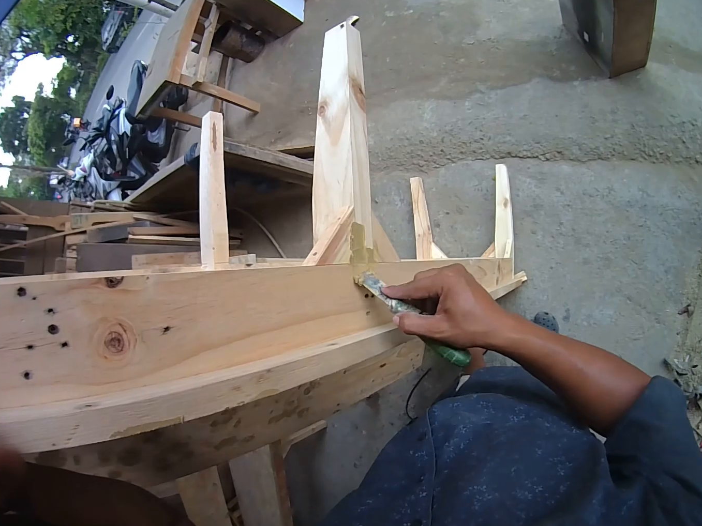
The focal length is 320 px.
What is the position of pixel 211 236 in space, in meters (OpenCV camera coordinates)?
(-0.279, -0.054, 0.606)

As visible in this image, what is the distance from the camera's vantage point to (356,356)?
32.8 cm

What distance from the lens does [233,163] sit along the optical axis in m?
1.10

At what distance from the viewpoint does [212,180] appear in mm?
610

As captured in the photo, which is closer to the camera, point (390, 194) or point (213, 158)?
point (213, 158)

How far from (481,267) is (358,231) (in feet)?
1.64

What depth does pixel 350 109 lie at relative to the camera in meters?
0.38

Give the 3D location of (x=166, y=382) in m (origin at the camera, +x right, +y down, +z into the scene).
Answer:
(-0.133, 0.086, 0.194)

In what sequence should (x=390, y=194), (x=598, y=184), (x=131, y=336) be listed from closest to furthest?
1. (x=131, y=336)
2. (x=598, y=184)
3. (x=390, y=194)

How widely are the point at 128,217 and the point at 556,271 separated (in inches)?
90.60

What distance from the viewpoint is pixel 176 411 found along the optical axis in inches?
6.93

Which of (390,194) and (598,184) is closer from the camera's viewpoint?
(598,184)

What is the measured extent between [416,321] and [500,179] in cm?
101.2

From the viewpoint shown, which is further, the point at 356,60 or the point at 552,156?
the point at 552,156

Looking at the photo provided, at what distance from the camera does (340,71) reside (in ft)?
1.25

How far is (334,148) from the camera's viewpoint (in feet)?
1.28

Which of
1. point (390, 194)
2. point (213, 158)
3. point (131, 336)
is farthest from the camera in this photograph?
point (390, 194)

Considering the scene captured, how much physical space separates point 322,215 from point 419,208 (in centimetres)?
101.8

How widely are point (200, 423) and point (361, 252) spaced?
0.53 meters

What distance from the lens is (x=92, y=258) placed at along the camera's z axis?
1447 mm

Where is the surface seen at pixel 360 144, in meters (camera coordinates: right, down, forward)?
(0.013, -0.149, 0.386)

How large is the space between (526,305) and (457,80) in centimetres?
105.6

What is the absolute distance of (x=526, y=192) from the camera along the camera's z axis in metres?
1.14
